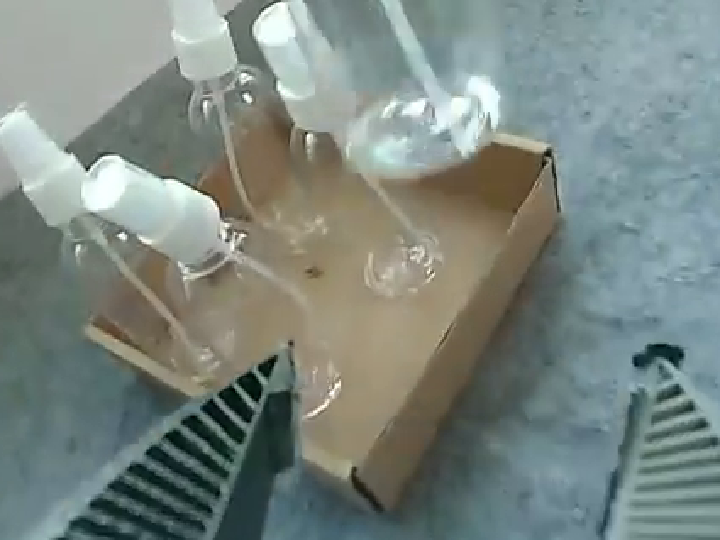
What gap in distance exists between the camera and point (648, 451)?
0.327ft

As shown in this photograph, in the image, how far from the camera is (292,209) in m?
0.387

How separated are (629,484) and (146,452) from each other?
2.44 inches

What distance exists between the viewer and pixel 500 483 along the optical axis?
28.0 centimetres

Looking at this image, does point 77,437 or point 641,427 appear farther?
point 77,437

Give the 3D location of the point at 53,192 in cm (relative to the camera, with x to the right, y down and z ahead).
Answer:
(-10.6, -2.7, 25.9)

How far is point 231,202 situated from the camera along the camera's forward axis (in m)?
0.381

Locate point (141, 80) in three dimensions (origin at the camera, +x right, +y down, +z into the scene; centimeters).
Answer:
(-14.7, -12.8, 50.6)

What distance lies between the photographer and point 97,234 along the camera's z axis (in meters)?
0.277

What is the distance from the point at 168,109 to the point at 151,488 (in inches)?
16.10

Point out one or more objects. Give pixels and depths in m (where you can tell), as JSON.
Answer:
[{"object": "held bottle", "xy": [409, 51]}, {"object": "box", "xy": [493, 280], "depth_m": 0.291}]

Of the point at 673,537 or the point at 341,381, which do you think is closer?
the point at 673,537

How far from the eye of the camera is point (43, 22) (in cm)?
44.9

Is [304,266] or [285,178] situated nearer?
[304,266]

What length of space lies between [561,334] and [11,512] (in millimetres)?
252

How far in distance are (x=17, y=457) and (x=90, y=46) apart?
0.260 m

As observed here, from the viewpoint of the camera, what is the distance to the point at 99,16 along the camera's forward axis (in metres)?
0.469

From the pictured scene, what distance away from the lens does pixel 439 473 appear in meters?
0.288
